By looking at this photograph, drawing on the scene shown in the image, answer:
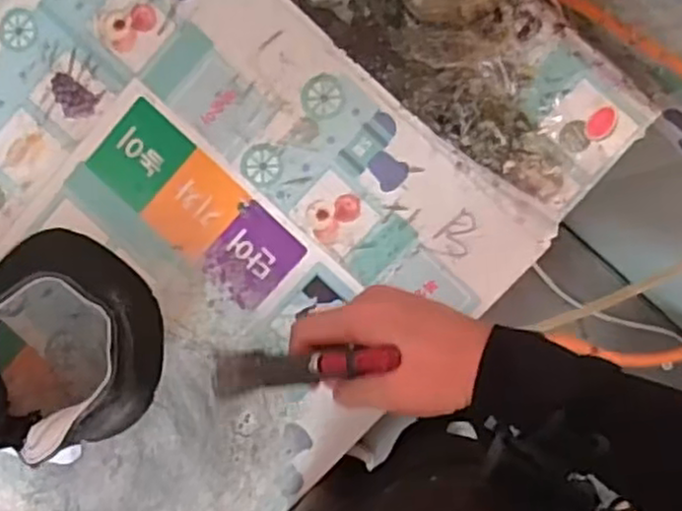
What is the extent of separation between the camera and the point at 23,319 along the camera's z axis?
694 millimetres

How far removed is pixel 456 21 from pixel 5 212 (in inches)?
18.06

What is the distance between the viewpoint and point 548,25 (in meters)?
0.662

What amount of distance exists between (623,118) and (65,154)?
52.0cm

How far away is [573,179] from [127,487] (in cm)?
52.2

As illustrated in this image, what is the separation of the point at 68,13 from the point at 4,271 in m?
0.263

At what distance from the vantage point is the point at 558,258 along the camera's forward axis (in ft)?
4.575

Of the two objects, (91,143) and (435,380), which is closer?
(435,380)

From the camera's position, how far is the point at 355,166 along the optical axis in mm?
669

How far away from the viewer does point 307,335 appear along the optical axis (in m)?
0.457

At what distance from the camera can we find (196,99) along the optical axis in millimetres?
674

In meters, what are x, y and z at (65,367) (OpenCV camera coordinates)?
(-0.274, 0.112, 0.678)

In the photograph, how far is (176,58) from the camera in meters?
0.671

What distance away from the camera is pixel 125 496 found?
2.242ft

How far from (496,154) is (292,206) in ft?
0.638

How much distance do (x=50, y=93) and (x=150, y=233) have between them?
16.6cm

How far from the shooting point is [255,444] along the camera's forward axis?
675mm

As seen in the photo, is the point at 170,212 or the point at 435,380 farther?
the point at 170,212

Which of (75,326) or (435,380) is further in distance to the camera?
(75,326)

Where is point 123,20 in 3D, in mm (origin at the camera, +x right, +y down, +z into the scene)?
(-206, -221, 669)

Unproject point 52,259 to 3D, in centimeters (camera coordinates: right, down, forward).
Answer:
(-24.6, 0.4, 58.7)
